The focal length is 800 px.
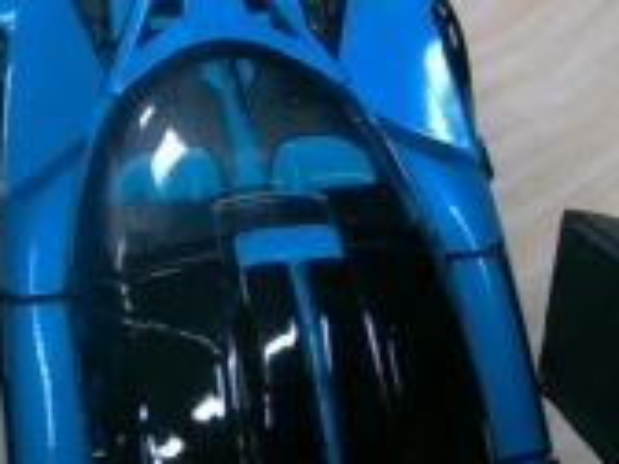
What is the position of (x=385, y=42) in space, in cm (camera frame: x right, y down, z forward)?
(0.8, -2.2, 9.3)

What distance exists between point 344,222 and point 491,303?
0.019 meters

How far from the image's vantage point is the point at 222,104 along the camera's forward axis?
0.082m

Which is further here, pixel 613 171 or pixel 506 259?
pixel 613 171

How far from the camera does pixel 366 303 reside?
0.076 m

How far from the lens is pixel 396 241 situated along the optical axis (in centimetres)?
8.0

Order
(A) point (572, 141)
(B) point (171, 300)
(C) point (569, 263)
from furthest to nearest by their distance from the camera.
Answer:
(A) point (572, 141) > (C) point (569, 263) > (B) point (171, 300)

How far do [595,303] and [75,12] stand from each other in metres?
0.069

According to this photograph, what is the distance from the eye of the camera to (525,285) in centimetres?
13.2

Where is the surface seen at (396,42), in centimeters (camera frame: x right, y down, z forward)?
(1.0, -2.2, 9.4)

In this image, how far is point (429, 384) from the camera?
0.251ft

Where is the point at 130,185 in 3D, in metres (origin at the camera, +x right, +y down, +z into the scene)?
(-0.018, -0.005, 0.077)

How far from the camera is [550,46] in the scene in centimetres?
14.9

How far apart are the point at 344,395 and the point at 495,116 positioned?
0.268ft

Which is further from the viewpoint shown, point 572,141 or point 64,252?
point 572,141

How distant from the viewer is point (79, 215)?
77 millimetres

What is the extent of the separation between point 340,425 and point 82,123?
0.042 m

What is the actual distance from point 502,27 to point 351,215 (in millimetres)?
82

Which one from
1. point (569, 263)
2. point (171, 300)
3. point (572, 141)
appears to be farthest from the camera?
point (572, 141)

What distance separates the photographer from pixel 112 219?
2.99 inches

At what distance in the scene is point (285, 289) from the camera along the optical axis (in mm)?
74

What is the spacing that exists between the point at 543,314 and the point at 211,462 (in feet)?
0.250
